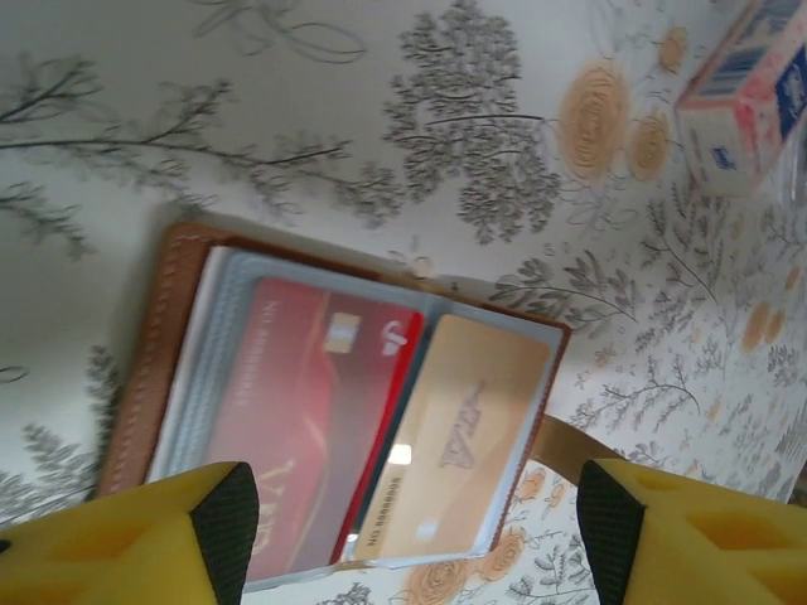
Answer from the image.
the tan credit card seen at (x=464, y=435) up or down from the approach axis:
Down.
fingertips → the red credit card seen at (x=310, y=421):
1.9 inches.
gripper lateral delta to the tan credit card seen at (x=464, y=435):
0.7 inches to the right.
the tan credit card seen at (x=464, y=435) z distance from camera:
6.7 inches.
